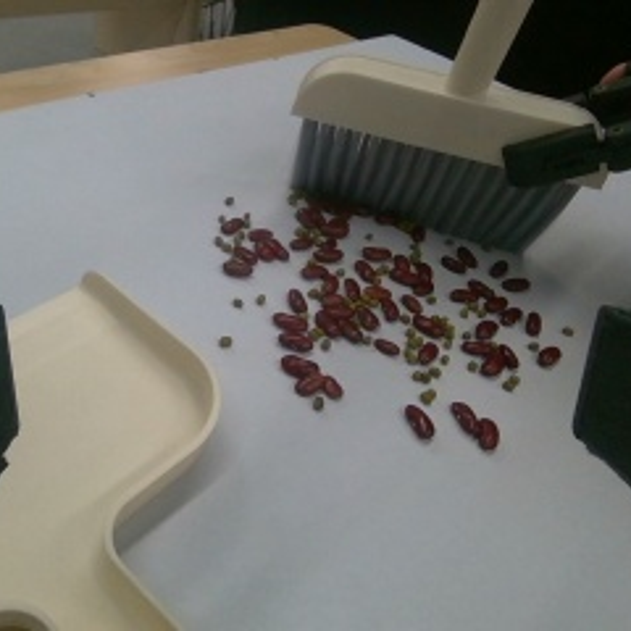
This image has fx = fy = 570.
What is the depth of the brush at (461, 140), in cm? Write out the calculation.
True size: about 13.5 cm
Edge pixels: (318, 196), (561, 103)
Size in the image = sqrt((561 - 318)^2 + (196 - 103)^2) = 260 px
Depth = focal length * true size / size in the image = 570 * 13.5 / 260 = 29.6 cm
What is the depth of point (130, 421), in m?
0.213
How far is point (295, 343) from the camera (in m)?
0.257
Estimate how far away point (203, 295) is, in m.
0.274
